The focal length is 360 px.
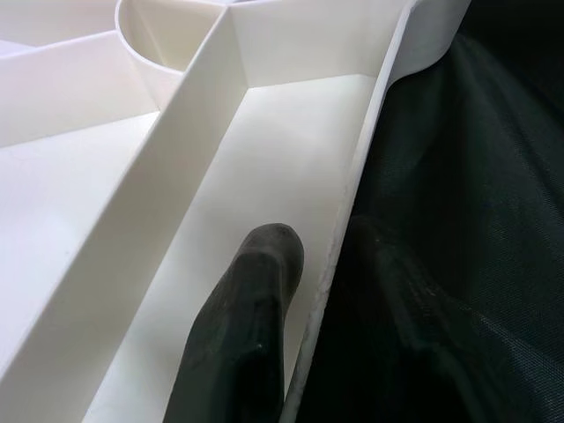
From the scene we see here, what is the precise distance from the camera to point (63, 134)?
163 millimetres

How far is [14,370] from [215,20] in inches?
5.14

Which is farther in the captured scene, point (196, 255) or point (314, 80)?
point (314, 80)

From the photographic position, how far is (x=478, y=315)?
94 mm

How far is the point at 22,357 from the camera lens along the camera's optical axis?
0.081 meters

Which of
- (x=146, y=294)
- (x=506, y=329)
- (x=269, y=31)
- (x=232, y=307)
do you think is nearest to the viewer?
(x=232, y=307)

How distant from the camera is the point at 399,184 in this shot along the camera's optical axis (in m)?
0.118

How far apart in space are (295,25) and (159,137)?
7.0cm

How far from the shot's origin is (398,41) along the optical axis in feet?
0.357

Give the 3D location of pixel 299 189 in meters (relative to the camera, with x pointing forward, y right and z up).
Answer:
(0.130, 0.005, 0.008)

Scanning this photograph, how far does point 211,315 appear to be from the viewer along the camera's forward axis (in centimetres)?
6.3

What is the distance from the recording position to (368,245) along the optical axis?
0.079 meters

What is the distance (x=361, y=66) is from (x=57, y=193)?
13.5 centimetres

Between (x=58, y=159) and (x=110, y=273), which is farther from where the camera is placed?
(x=58, y=159)

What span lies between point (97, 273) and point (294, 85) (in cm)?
11.0

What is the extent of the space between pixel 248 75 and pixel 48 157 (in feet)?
0.316

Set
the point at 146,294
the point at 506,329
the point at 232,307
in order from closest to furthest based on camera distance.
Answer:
the point at 232,307 < the point at 506,329 < the point at 146,294

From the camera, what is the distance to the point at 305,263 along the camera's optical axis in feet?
0.349

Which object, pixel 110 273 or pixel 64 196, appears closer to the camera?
pixel 110 273

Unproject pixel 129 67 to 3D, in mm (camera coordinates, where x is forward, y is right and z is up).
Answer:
(147, -64, 58)

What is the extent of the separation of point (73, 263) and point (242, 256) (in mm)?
47

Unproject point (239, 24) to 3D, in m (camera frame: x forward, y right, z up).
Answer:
(0.143, -0.018, 0.074)

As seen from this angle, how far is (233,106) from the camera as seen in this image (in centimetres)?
15.5
